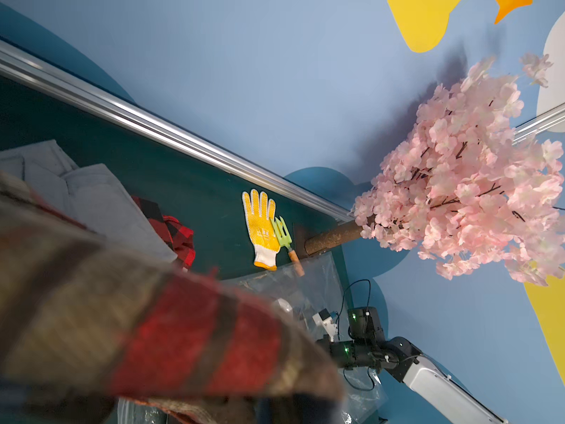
| camera-to-surface at (451, 49) distance | 0.43 m. |
| depth difference (the surface at (333, 230) farther than the surface at (204, 214)) | 0.15 m. |
| the surface at (338, 51) range from camera | 0.42 m. |
